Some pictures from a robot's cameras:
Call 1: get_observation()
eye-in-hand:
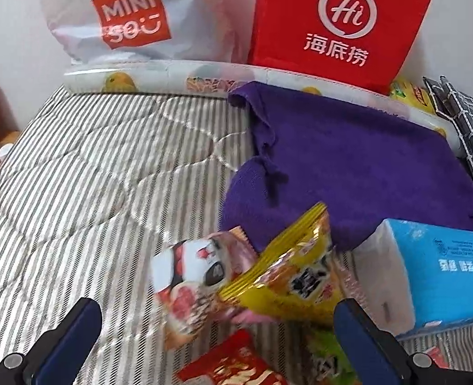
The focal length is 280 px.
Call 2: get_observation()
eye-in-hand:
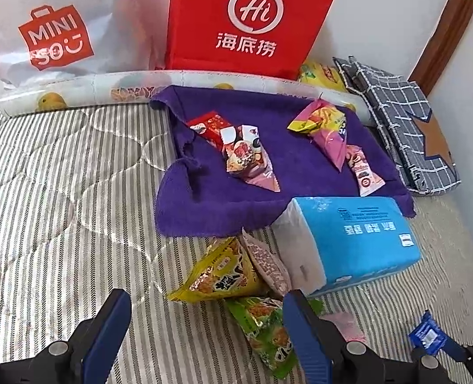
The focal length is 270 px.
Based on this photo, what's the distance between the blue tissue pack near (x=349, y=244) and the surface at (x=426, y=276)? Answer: 8.5 inches
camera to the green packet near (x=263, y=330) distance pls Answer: 7.0 inches
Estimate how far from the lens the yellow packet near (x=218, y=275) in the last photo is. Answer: 7.3 inches
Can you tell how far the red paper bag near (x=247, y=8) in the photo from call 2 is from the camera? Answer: 13.5 inches
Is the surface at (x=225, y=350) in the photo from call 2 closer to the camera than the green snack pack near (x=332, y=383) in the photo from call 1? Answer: Nope
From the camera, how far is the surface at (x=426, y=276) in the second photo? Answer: 12.6 inches
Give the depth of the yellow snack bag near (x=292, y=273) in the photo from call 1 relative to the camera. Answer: 5.6 inches
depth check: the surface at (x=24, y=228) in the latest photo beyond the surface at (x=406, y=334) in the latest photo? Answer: Nope
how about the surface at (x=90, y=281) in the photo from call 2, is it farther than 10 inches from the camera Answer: Nope
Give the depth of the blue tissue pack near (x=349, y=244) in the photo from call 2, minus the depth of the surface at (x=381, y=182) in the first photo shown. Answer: -2.7 inches
